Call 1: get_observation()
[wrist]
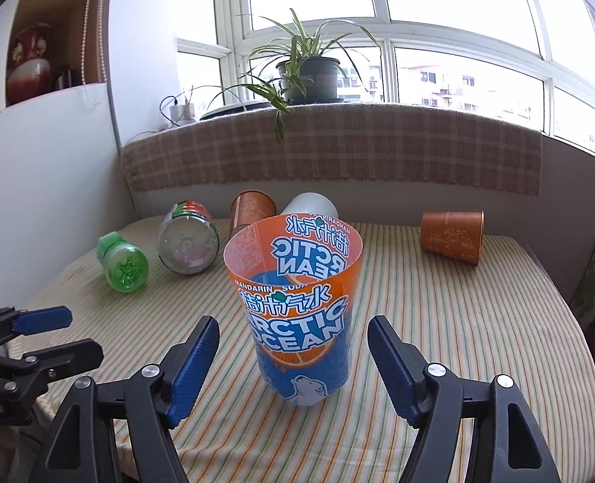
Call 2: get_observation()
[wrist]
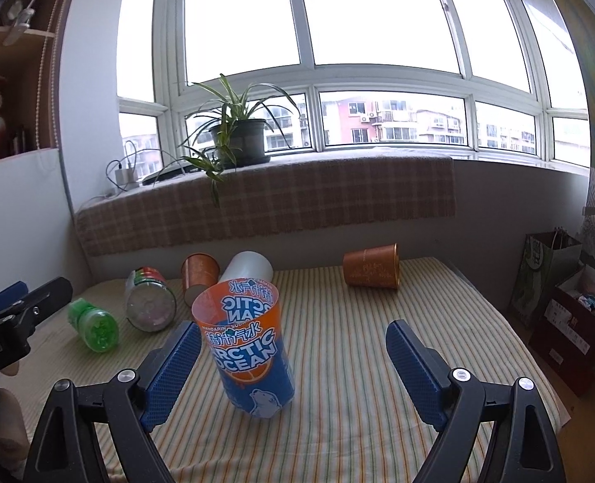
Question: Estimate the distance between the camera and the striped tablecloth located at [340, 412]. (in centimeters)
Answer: 19

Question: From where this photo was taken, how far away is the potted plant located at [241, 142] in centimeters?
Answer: 56

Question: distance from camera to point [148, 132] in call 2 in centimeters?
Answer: 95

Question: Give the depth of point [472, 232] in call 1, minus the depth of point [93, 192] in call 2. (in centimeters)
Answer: -31

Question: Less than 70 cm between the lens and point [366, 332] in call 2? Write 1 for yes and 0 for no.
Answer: 1

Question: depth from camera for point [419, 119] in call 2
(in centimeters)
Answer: 109

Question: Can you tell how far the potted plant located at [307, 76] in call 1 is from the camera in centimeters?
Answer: 46

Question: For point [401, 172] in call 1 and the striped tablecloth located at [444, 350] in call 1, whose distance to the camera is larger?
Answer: point [401, 172] in call 1

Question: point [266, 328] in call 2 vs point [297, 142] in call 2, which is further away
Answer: point [297, 142] in call 2

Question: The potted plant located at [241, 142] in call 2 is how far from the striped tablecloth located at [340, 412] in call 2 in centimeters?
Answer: 56

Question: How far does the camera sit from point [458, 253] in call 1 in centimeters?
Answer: 27

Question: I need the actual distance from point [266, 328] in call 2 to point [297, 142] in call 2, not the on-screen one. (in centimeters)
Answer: 113

